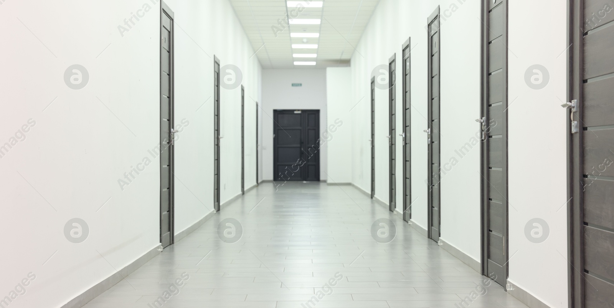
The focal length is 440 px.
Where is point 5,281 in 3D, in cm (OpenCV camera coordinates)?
(-143, 60, 210)

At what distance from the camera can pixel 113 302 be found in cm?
286

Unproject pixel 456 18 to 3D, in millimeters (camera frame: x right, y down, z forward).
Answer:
(1417, -1279, 4188)

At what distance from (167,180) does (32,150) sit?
252 centimetres

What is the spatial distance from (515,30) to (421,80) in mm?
2548

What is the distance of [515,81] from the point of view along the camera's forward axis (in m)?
2.98

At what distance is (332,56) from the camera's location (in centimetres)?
1341

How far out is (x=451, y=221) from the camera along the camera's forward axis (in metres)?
4.38

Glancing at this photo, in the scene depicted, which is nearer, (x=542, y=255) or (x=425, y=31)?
(x=542, y=255)

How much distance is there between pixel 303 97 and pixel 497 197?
12308 millimetres

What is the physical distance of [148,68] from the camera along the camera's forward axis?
165 inches

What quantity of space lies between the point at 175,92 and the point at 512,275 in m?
3.88

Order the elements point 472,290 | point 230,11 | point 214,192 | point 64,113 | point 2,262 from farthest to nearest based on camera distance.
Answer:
1. point 230,11
2. point 214,192
3. point 472,290
4. point 64,113
5. point 2,262

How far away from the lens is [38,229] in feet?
7.78

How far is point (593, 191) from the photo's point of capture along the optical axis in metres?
2.16

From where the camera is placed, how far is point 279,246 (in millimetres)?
4688

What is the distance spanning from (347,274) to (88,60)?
247 centimetres

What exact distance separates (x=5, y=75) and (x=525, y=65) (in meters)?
2.94

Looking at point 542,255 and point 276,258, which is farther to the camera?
point 276,258

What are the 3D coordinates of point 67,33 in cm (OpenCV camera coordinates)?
(-146, -74, 271)

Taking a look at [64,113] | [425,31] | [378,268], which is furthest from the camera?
[425,31]

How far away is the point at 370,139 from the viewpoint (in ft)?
32.5

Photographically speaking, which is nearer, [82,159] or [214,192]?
[82,159]
